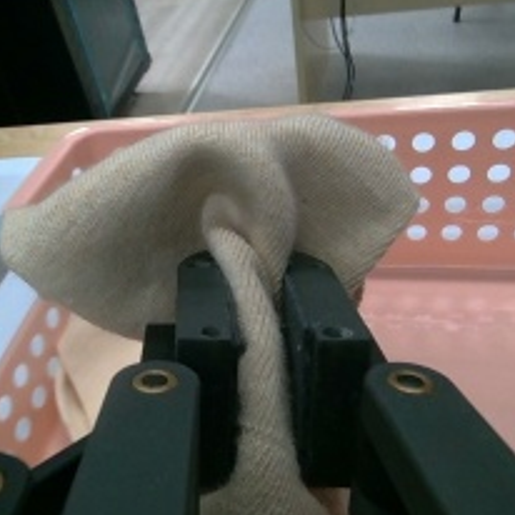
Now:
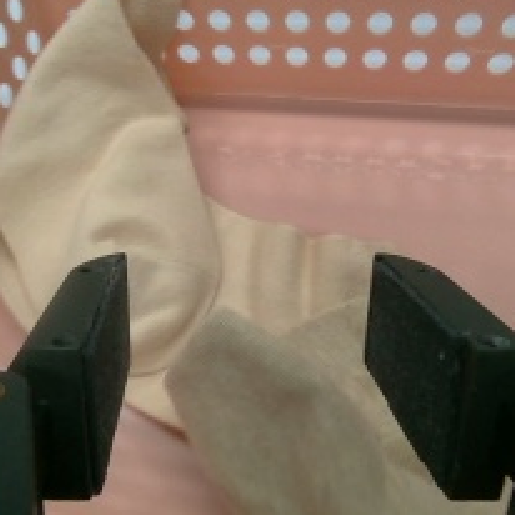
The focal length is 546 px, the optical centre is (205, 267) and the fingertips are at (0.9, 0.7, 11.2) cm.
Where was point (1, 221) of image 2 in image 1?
[72, 372]
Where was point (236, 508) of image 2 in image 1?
out of view
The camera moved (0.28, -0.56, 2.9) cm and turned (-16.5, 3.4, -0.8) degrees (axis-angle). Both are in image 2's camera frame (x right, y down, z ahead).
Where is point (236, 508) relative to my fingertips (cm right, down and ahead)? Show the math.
Same point in image 1: out of view, so can't triangulate
Depth ≈ 13.3 cm
Right of the camera = (x − centre x) × depth ÷ focal length = (236 − 205) × 13.3 ÷ 546 = 0.8 cm
Down from the camera = (y − centre y) × depth ÷ focal length = (508 − 267) × 13.3 ÷ 546 = 5.9 cm
From the fingertips = (right, down, depth) − fingertips = (0.8, 5.9, 13.3) − (0.9, 0.7, 11.2) = (-0.1, 5.2, 2.1) cm
If I closed now, would that point be between the fingertips? no
